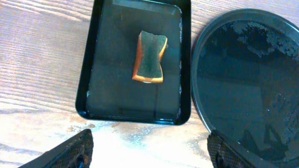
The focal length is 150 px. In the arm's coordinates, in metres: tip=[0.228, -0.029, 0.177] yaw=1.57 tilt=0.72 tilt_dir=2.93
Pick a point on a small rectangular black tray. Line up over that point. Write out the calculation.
Small rectangular black tray: at (84, 84)
Going straight down, the gripper lands at: (130, 127)
Offset right in the image ≈ -0.081 m
Offset up in the image ≈ 0.071 m
Image right, in the arm's axes = (cos(yaw), sin(yaw)) = (cos(1.57), sin(1.57)) = (0.001, 1.000)
Image up, in the arm's axes = (-sin(yaw), cos(yaw)) = (-1.000, 0.001)
Move = offset right × image right + offset up × image up = -0.081 × (0.001, 1.000) + 0.071 × (-1.000, 0.001) = (-0.071, -0.081) m
Target = tip + move = (0.228, -0.029) + (-0.071, -0.081) = (0.157, -0.110) m
Length of the move = √((-0.071)² + (-0.081)²) = 0.108 m
Already lined up (within 0.02 m)? 0.108 ≥ 0.02, so no
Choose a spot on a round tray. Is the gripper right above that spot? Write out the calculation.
Round tray: at (247, 88)
Going straight down, the gripper lands at: (130, 127)
Offset right in the image ≈ 0.252 m
Offset up in the image ≈ 0.083 m
Image right, in the arm's axes = (cos(yaw), sin(yaw)) = (cos(1.57), sin(1.57)) = (0.001, 1.000)
Image up, in the arm's axes = (-sin(yaw), cos(yaw)) = (-1.000, 0.001)
Move = offset right × image right + offset up × image up = 0.252 × (0.001, 1.000) + 0.083 × (-1.000, 0.001) = (-0.083, 0.252) m
Target = tip + move = (0.228, -0.029) + (-0.083, 0.252) = (0.145, 0.223) m
Length of the move = √((-0.083)² + 0.252²) = 0.265 m
Lined up (within 0.02 m)? 0.265 ≥ 0.02, so no
